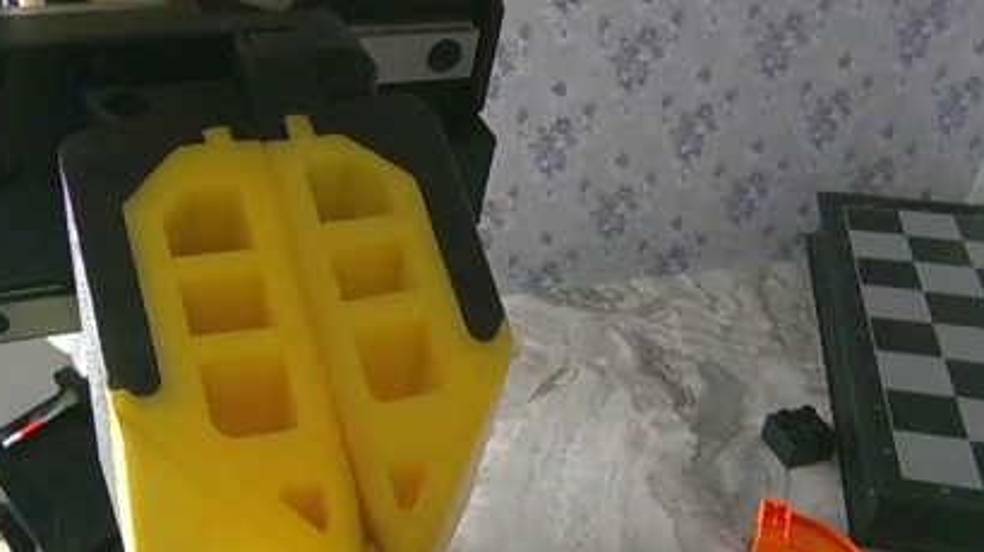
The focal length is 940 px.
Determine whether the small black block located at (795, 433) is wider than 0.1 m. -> no
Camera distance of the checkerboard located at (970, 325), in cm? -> 62.1 cm
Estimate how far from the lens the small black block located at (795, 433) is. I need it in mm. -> 583 mm
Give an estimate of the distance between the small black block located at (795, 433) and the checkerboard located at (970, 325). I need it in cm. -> 15.8 cm
